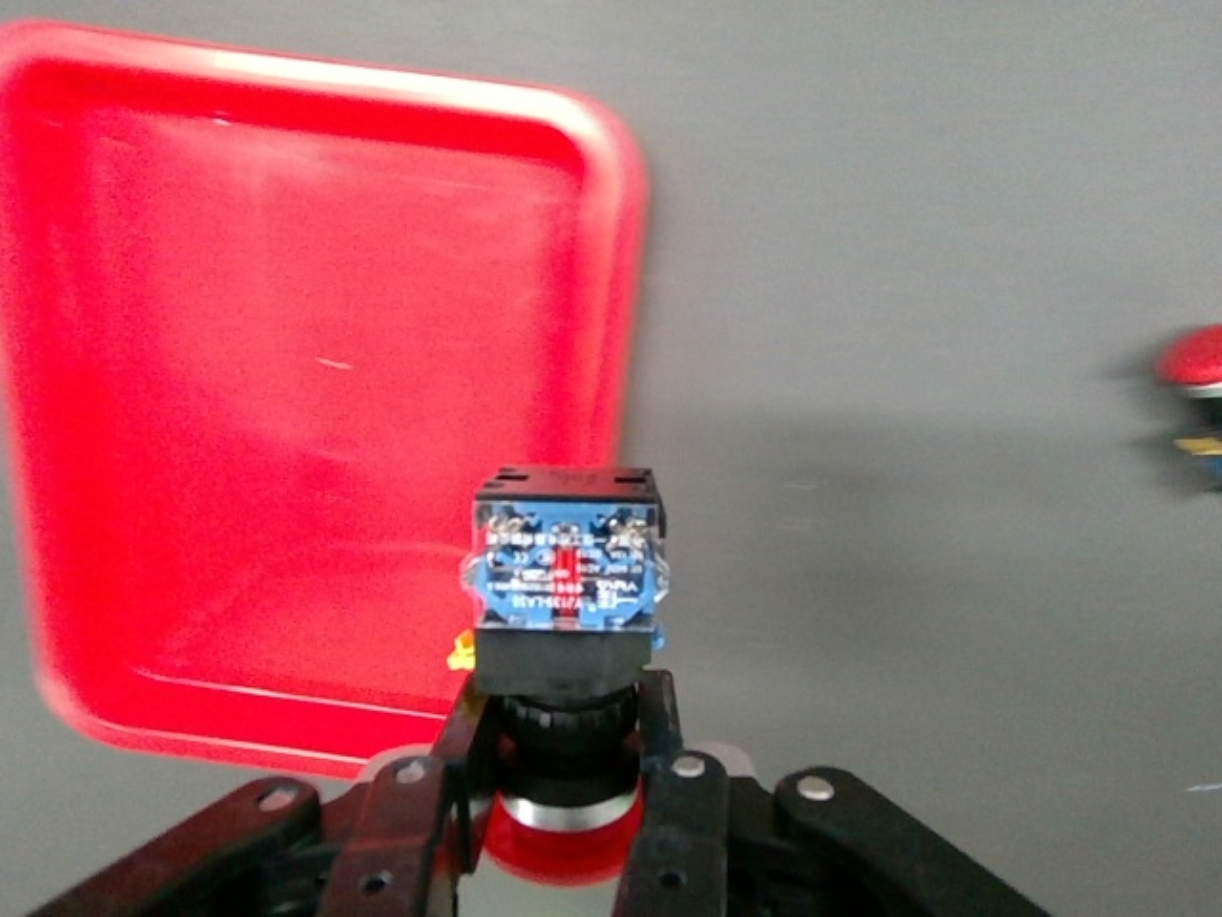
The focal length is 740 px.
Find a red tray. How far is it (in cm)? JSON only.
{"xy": [312, 291], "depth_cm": 33.0}
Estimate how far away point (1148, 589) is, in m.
0.358
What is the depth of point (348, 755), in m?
0.380
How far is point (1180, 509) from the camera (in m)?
0.345
